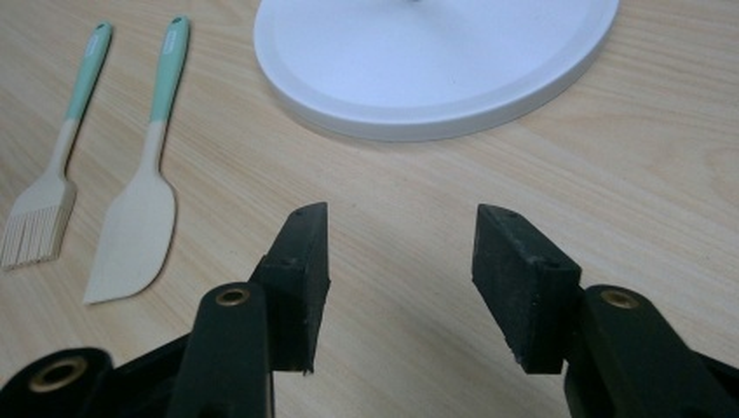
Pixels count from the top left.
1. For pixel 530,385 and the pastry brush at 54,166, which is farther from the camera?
pastry brush at 54,166
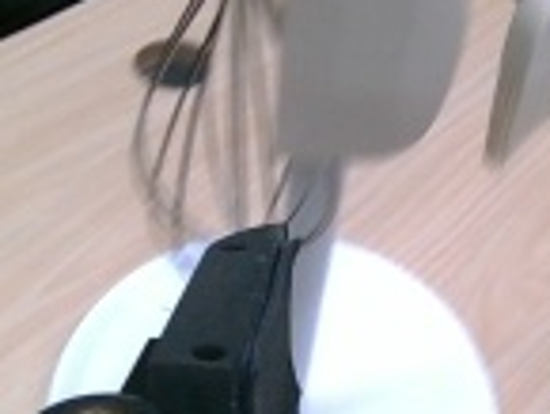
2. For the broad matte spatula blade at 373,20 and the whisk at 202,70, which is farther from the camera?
whisk
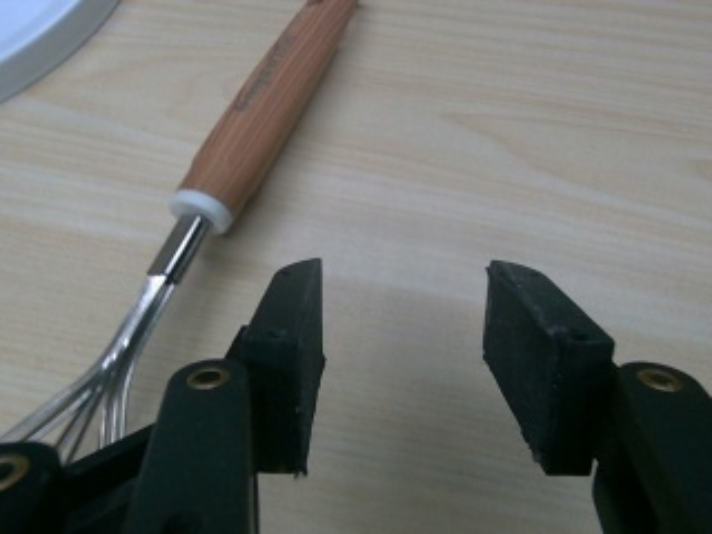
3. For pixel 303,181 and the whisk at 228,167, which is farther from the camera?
pixel 303,181
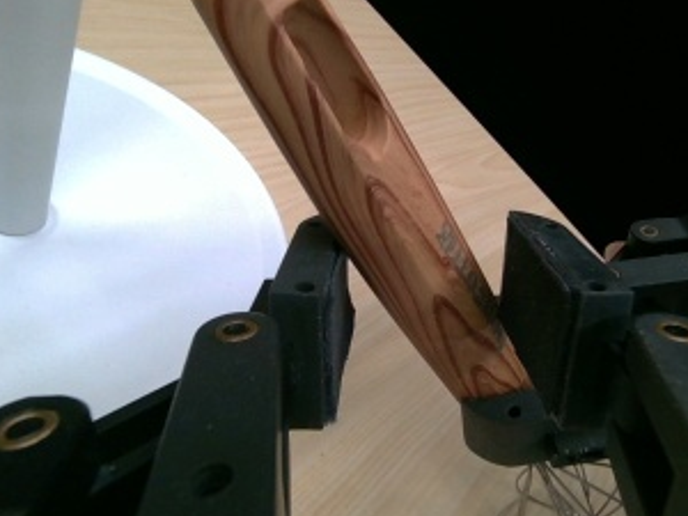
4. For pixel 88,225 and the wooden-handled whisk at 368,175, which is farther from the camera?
pixel 88,225
